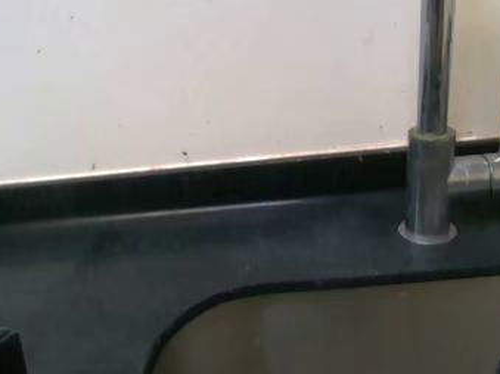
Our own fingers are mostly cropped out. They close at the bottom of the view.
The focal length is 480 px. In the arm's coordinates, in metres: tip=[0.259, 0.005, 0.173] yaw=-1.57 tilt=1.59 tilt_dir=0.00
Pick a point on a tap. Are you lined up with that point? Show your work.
Tap: at (441, 173)
Going straight down, the gripper lands: below the image
Offset right in the image ≈ 0.129 m
Offset up in the image ≈ 0.295 m
Image right, in the arm's axes = (cos(yaw), sin(yaw)) = (cos(-1.57), sin(-1.57)) = (0.001, -1.000)
Image up, in the arm's axes = (-sin(yaw), cos(yaw)) = (1.000, 0.001)
Move = offset right × image right + offset up × image up = 0.129 × (0.001, -1.000) + 0.295 × (1.000, 0.001) = (0.295, -0.129) m
New position = tip + move = (0.259, 0.005) + (0.295, -0.129) = (0.554, -0.124) m
Length of the move = √(0.295² + (-0.129)²) = 0.322 m
Lined up (within 0.02 m)? 0.322 ≥ 0.02, so no
